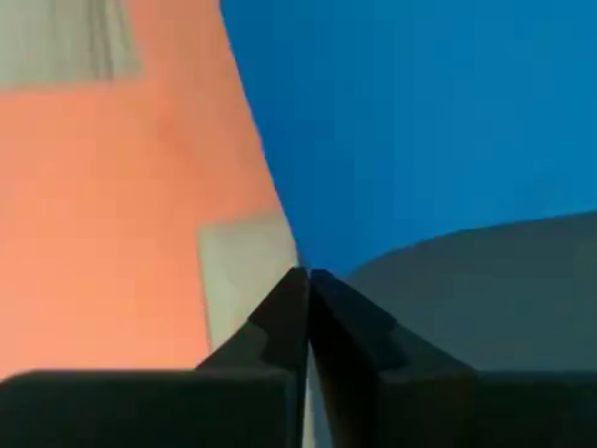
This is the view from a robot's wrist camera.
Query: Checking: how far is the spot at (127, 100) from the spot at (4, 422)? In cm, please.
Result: approximately 21.4 centimeters
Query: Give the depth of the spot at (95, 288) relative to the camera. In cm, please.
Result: approximately 24.0 centimeters
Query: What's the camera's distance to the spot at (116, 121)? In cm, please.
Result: approximately 21.9 centimeters
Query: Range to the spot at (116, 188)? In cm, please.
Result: approximately 22.7 centimeters
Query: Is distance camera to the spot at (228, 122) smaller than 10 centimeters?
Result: no
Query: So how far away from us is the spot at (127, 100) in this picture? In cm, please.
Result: approximately 21.6 centimeters
